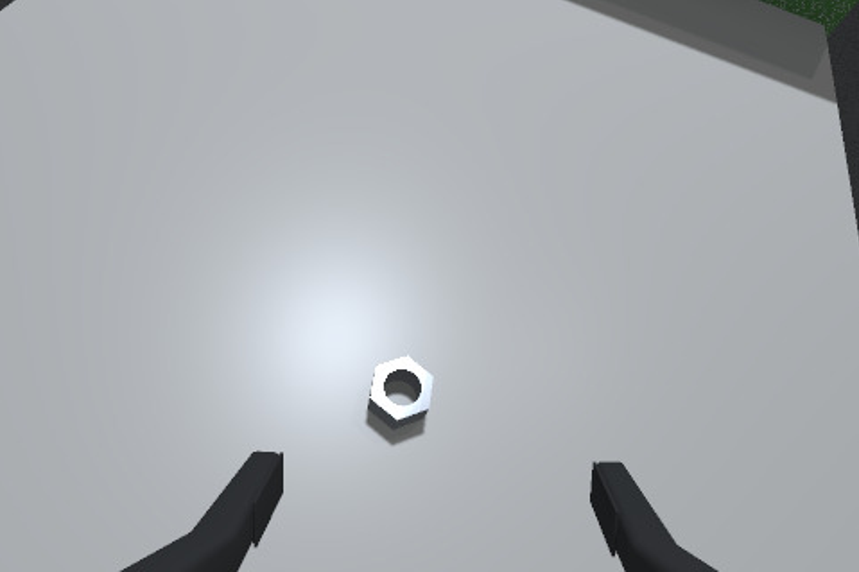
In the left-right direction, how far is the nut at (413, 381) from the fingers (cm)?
Left by 1.8 centimeters

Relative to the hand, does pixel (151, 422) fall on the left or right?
Left

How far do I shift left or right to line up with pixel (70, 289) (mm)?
Left by 207 millimeters

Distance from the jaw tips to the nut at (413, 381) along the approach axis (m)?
~0.198 meters

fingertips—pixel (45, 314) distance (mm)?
~287 millimeters

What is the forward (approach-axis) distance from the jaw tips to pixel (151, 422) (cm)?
~16.3 centimeters

